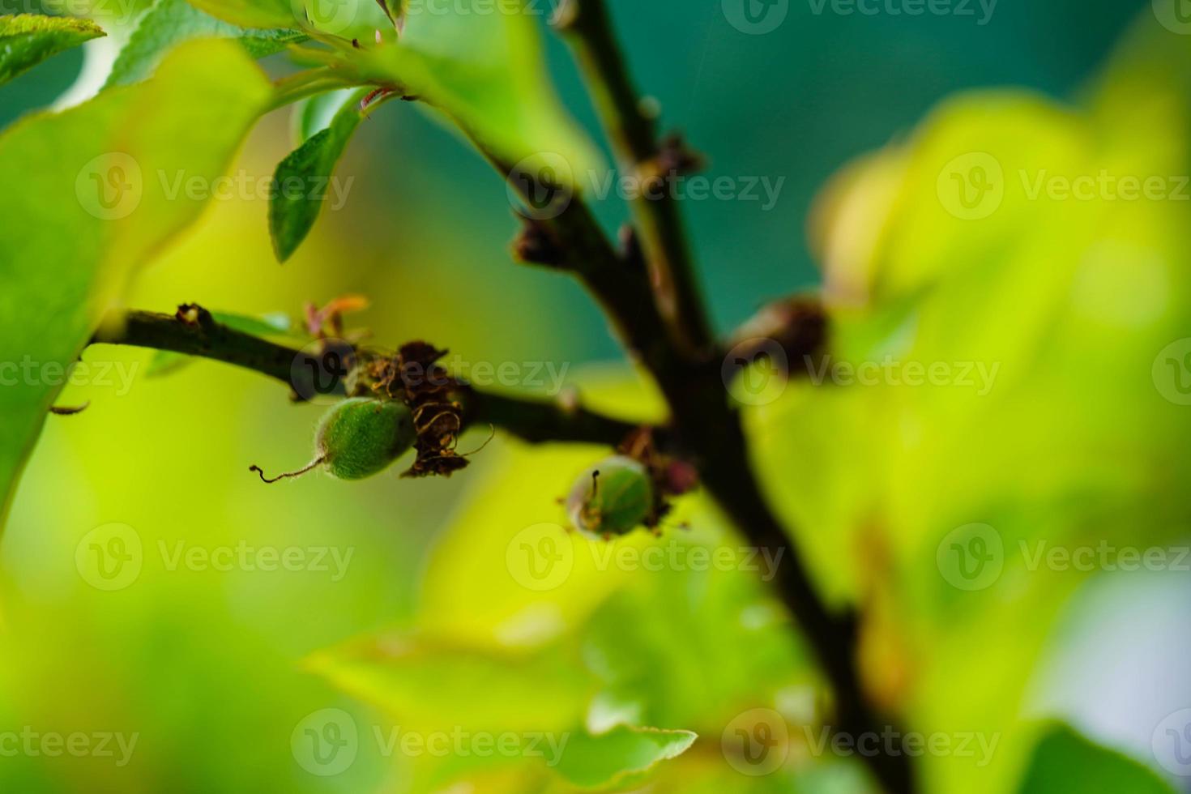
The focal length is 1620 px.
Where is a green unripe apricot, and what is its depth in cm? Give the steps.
Location: (360, 438)
Opposite edges: (262, 479), (412, 416)
Span in the image = √((412 - 262)² + (479 - 416)²) = 163 px
Physical span ≈ 1.9 cm
Distance = focal length · physical span / span in the image = 1620 · 1.9 / 163 = 18.9 cm
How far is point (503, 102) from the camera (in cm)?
16.5
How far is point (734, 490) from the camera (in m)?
0.222
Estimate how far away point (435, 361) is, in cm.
20.4
